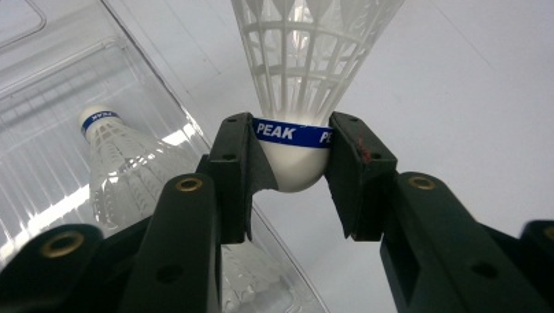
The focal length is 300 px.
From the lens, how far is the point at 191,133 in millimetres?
226

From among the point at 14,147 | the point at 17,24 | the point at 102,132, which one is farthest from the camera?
the point at 17,24

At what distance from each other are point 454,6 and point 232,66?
0.225 meters

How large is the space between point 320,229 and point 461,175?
0.128 metres

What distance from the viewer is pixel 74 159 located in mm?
212

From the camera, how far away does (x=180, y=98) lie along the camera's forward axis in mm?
232

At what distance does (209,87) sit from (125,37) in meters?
0.081

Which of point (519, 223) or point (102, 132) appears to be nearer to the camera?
point (102, 132)

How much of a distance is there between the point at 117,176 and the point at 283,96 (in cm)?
12.9

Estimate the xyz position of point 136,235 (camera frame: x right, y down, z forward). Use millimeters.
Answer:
(-34, 19, 71)

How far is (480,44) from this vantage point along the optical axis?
0.917 ft

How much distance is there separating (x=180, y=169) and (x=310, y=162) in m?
0.120

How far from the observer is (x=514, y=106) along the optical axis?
0.874ft

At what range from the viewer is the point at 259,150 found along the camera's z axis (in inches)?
4.02

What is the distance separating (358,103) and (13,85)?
10.52 inches

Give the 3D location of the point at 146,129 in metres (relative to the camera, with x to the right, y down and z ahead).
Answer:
(-0.099, -0.020, 0.223)

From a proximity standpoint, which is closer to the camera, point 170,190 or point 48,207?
point 170,190

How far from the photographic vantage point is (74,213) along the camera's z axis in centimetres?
20.2

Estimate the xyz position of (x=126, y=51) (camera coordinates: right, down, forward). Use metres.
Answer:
(-0.121, -0.084, 0.237)

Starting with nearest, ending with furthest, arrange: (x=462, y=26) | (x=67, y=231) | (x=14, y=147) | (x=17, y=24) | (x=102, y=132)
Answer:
1. (x=67, y=231)
2. (x=102, y=132)
3. (x=14, y=147)
4. (x=17, y=24)
5. (x=462, y=26)

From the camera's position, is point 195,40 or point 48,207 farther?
point 195,40

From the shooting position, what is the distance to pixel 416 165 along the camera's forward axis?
0.241 metres

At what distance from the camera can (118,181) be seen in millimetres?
177
